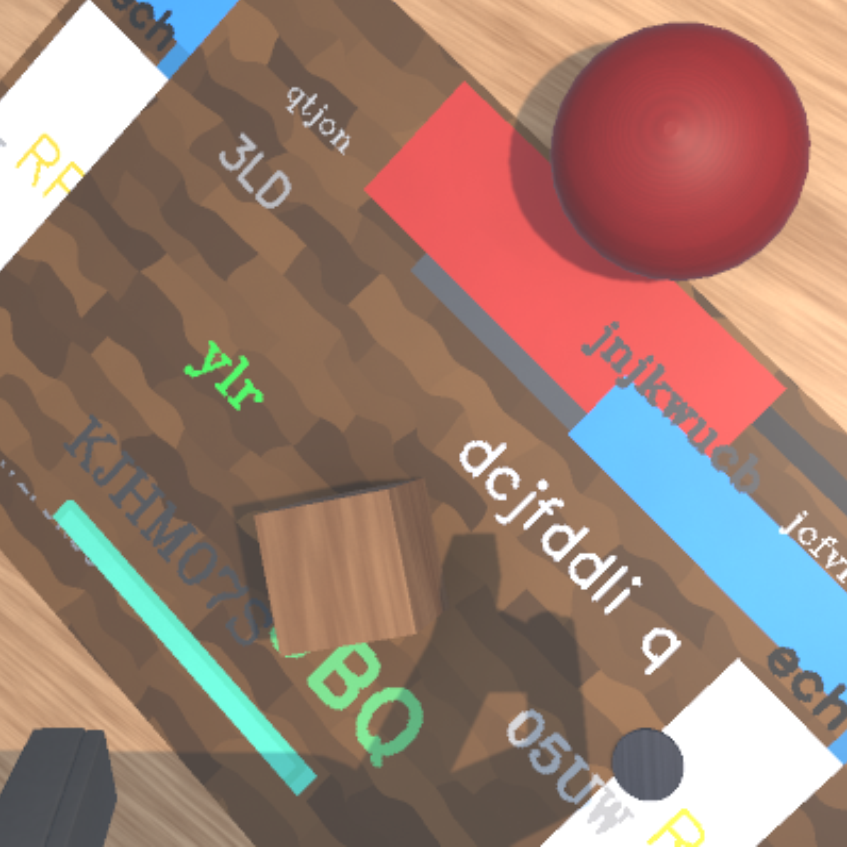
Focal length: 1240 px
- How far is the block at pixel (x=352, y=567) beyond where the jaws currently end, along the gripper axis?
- 19.7 cm
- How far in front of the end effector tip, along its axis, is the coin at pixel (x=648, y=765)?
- 18.3 cm
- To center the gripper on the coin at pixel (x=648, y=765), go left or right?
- right
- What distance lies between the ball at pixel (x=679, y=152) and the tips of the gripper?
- 21.1 cm
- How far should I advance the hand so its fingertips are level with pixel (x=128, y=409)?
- 27.4 cm
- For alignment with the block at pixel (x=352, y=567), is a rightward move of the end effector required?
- no
